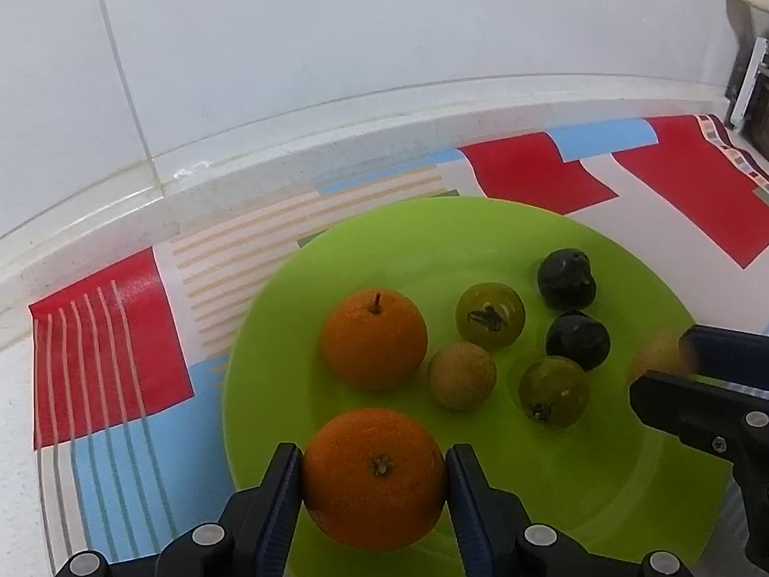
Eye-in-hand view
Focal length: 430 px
Input: How should the round orange fruit near (x=372, y=339) be displaced, using the camera's left/right, up/down and forward/back directions, so that it sits where the glossy lime-green round plate near (x=609, y=481) is? Use cm. Positive means left and up and forward. Format: JSON
Output: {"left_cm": -9.2, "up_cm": -5.5, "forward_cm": -0.7}
Input: Which way, up or down in the image, would the large orange near (x=372, y=469) have to slide to end up at the round orange fruit near (x=372, y=339)? Format: JSON
Output: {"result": "up"}
Input: If the glossy lime-green round plate near (x=609, y=481) stays put, which way does the large orange near (x=372, y=469) go to reach it, right or left? Format: JSON
Output: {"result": "right"}
Input: With respect to the camera, is the large orange near (x=372, y=469) moved farther or closer when it's brought to the round orange fruit near (x=372, y=339)? Format: JSON
Output: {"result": "farther"}
Input: Is the 7.9 centimeters finger gap too small to fit the large orange near (x=372, y=469)? Format: JSON
Output: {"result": false}
Input: Is the round orange fruit near (x=372, y=339) small enough across to fit between gripper fingers set to 2 centimeters? Format: JSON
Output: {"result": false}
